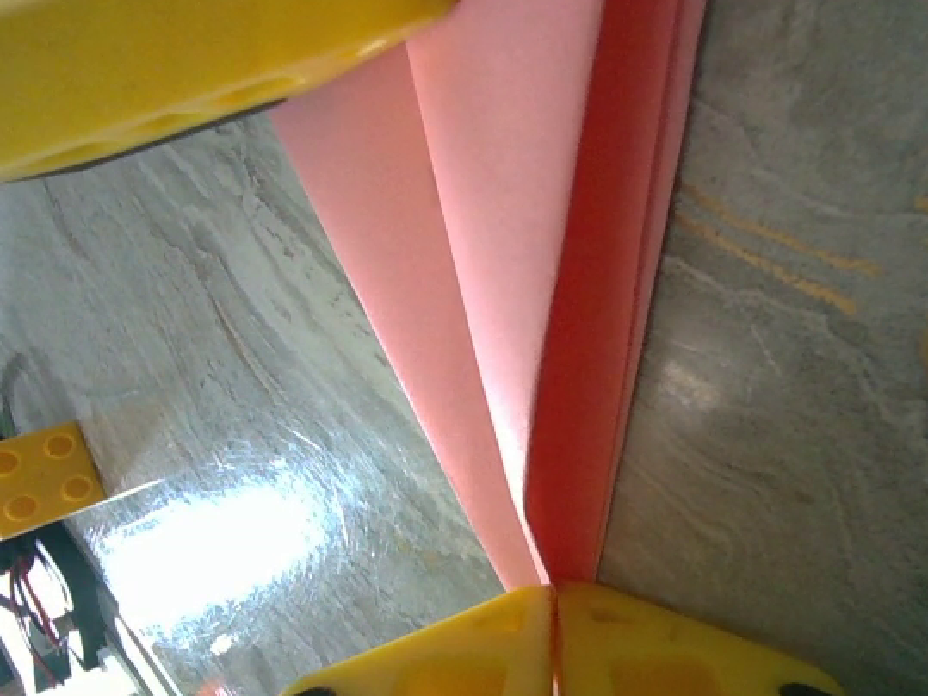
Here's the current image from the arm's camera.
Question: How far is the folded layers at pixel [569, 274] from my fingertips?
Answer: about 4.9cm

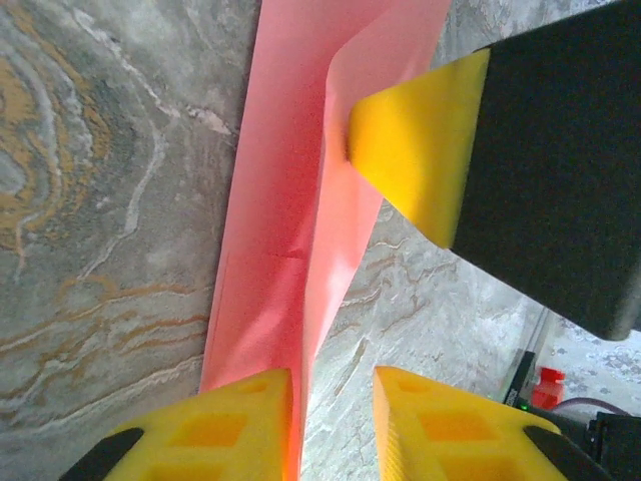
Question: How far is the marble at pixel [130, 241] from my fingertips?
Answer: about 5.5cm

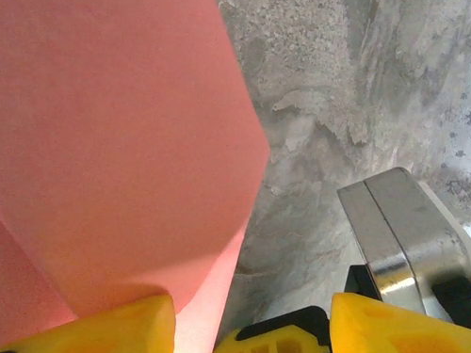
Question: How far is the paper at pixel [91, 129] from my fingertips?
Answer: about 5.9cm

